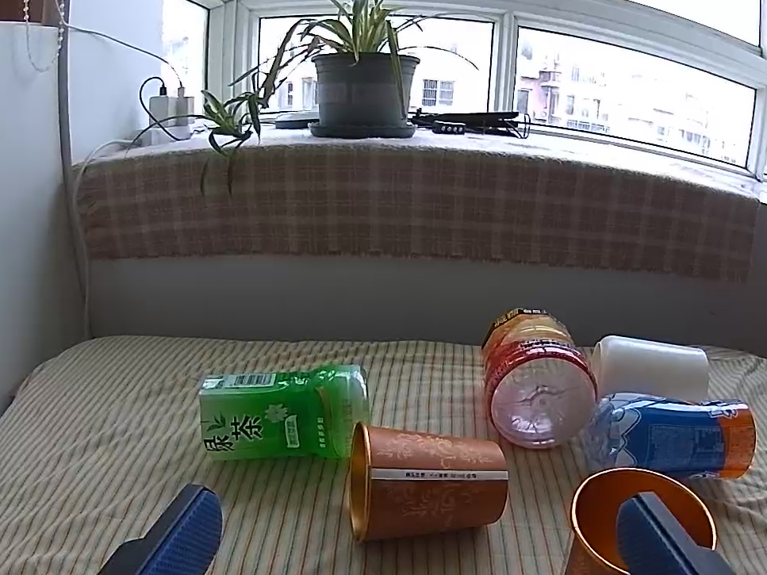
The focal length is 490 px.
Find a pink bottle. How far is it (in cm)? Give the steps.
Location: (536, 394)
Edge pixels: (483, 382), (594, 376)
Size in pixels = √((594 − 483)² + (382 − 376)²) = 111 px
Physical size ≈ 8.0 cm
Depth = focal length × physical size ÷ size in pixels = 490 × 8.0 ÷ 111 = 35.3 cm
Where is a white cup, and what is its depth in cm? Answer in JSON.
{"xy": [651, 366], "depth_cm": 35.8}
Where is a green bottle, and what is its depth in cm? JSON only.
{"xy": [282, 422], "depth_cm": 31.0}
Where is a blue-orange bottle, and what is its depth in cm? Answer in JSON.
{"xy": [675, 438], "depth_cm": 29.3}
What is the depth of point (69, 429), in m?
0.338
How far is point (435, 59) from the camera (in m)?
1.134
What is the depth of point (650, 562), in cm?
9.1
